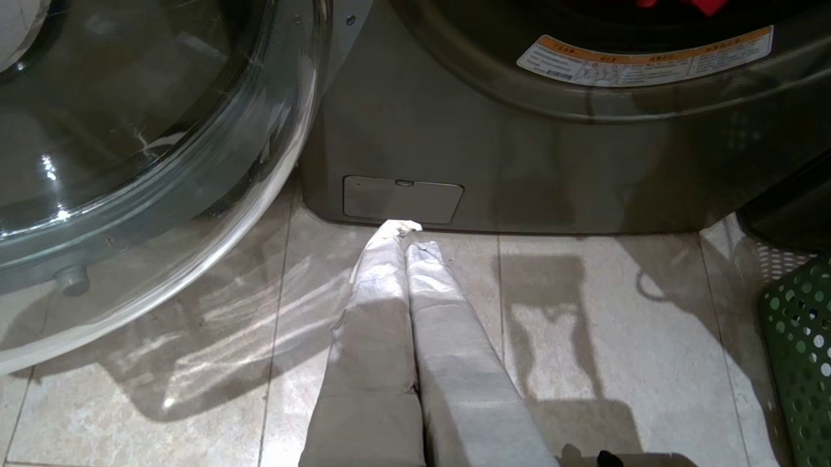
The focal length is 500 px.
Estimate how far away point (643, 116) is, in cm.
53.3
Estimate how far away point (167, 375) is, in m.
0.713
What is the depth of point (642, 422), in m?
0.699
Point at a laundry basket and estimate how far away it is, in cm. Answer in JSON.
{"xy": [800, 301], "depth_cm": 67.5}
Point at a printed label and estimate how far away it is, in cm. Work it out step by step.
Location: (574, 65)
Edges: (516, 63), (768, 54)
Apparent size = sqrt((768 - 516)^2 + (63 - 54)^2) = 252 px
Real size: about 24.6 cm
Distance = focal length * real size / apparent size = 500 * 24.6 / 252 = 48.8 cm
